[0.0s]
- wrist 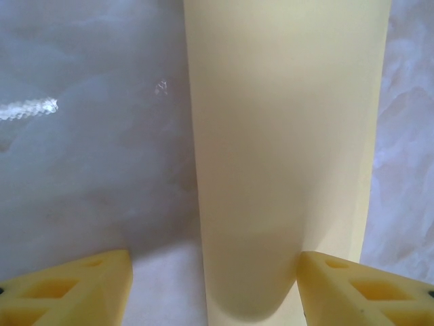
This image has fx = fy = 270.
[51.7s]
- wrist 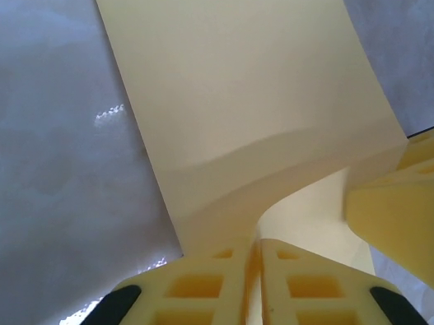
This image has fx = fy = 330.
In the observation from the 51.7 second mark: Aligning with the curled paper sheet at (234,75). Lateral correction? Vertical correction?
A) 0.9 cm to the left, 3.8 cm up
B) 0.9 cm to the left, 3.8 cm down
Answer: A
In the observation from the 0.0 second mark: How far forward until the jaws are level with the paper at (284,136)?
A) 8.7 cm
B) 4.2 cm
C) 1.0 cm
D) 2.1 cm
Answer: D
